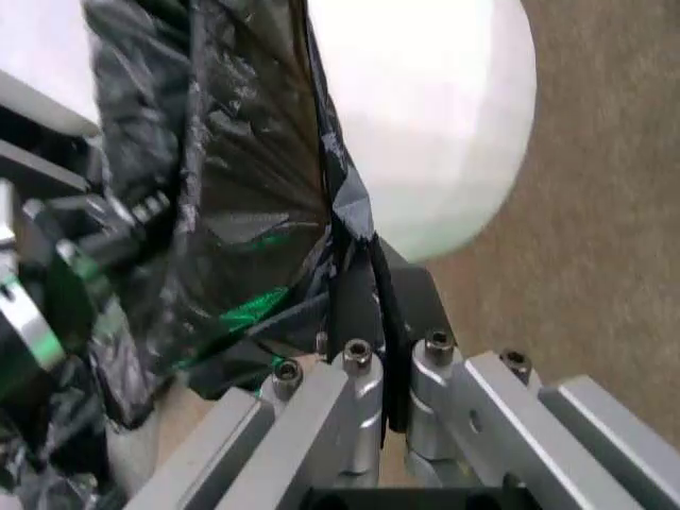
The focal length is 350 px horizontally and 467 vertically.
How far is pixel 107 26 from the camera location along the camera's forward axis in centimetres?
24.1

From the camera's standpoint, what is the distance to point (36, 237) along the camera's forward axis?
0.204 meters

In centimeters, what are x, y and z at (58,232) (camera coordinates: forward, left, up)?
(21.0, 17.2, 1.2)

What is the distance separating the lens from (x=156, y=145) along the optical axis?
0.881 feet

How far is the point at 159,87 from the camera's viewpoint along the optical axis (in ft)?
0.846

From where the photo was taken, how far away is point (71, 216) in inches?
8.68

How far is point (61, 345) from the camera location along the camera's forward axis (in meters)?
0.218

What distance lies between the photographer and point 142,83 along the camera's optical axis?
256 millimetres

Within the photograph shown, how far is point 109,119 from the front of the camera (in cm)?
25.8

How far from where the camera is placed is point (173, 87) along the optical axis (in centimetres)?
26.0
